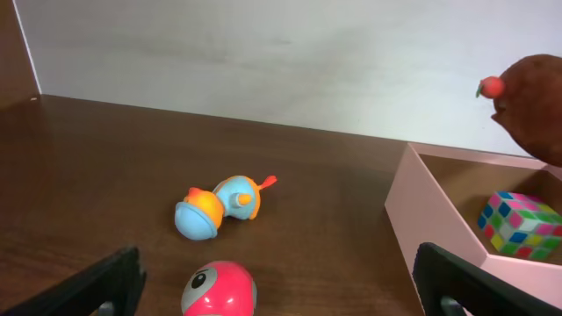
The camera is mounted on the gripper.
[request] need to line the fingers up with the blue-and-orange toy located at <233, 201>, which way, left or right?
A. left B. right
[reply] A
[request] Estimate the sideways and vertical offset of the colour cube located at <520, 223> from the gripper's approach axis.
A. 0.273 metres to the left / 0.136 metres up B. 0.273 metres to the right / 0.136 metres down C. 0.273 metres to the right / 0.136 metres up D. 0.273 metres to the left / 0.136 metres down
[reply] B
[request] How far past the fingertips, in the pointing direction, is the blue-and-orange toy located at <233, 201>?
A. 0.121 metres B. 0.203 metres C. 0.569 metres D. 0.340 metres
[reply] B
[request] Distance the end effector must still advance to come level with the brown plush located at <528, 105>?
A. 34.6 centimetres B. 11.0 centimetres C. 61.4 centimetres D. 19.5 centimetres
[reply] D
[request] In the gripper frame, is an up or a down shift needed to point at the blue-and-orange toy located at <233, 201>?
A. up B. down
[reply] B
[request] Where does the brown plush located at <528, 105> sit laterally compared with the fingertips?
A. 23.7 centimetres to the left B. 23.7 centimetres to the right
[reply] B
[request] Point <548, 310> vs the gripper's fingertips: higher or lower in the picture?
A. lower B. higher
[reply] A
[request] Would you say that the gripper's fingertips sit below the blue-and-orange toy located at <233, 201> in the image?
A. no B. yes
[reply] B
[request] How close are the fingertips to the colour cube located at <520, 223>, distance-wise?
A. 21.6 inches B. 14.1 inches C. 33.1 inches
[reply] B
